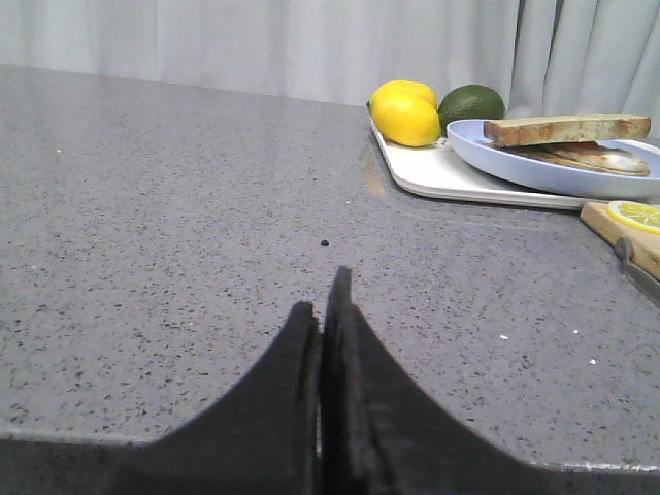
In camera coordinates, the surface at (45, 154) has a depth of 43 centimetres.
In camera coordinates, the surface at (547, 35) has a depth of 73 centimetres.
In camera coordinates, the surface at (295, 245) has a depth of 33 centimetres.
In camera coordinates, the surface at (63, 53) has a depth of 73 centimetres.
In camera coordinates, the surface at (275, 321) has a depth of 26 centimetres.
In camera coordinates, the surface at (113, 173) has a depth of 41 centimetres.
